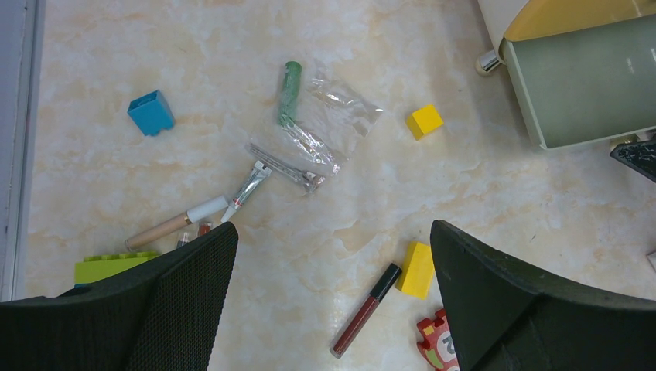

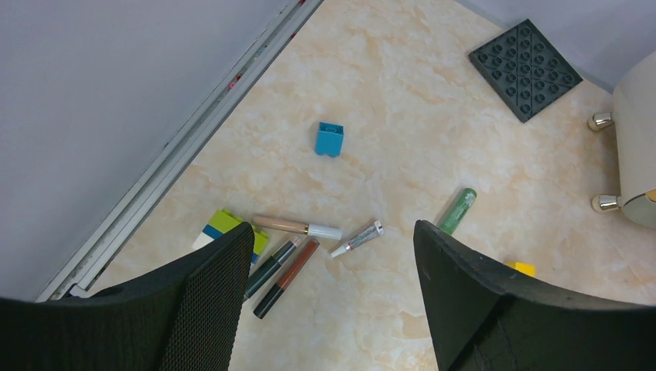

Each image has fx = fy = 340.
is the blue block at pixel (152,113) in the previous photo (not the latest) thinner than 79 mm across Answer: Yes
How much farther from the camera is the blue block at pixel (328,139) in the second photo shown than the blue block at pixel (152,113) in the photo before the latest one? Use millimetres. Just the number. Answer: 76
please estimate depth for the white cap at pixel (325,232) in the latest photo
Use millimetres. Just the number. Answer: 387
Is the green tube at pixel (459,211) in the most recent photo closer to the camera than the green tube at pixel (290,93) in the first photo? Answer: No
